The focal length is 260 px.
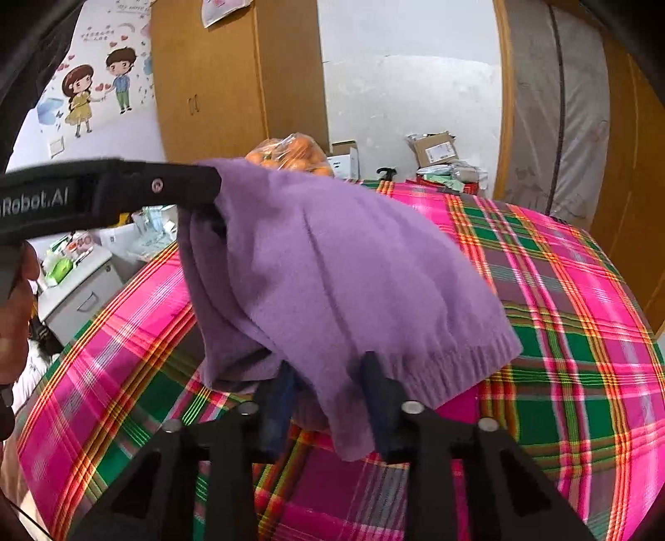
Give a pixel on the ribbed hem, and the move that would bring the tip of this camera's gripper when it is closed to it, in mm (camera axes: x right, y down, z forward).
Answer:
[465,366], offset (75, 5, -4)

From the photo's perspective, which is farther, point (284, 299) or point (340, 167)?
point (340, 167)

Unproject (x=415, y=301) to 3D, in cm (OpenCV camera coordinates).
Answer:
(4.7, 0.5, 13.5)

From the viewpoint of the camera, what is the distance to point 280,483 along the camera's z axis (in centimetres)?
11.1

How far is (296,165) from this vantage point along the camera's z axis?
2.362 feet

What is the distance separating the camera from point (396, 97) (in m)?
0.994

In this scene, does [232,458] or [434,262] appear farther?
[434,262]

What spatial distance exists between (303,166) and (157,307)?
0.650 metres

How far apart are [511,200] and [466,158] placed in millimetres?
486

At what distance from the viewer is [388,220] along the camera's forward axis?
0.526ft

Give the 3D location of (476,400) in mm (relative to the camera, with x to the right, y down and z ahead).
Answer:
(96, 71, 138)

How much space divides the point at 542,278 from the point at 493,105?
117.3cm

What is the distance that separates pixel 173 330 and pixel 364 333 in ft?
0.613

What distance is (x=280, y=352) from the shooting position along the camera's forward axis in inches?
4.33

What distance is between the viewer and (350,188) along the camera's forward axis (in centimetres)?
16.5

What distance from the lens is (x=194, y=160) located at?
1.074 meters

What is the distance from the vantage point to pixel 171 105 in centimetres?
87.9

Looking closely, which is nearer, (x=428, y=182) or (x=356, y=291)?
(x=356, y=291)
